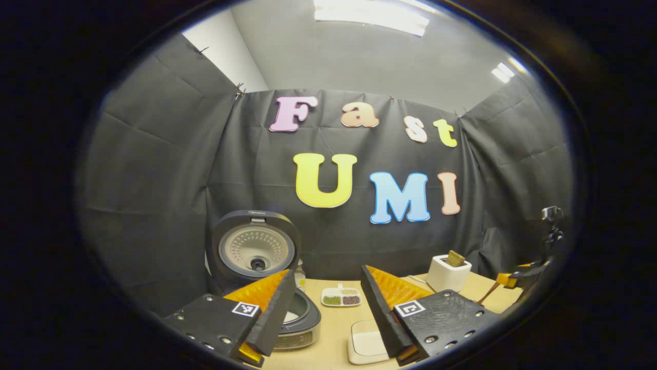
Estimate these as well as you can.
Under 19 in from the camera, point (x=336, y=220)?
nope

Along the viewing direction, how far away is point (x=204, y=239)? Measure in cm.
approx. 73.3 cm

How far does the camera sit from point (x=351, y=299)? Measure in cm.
approx. 53.8 cm

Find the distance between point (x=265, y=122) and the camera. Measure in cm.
approx. 102.6 cm

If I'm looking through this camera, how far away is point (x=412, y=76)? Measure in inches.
approx. 67.9 in

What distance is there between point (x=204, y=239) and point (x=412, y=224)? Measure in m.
approx. 1.274 m

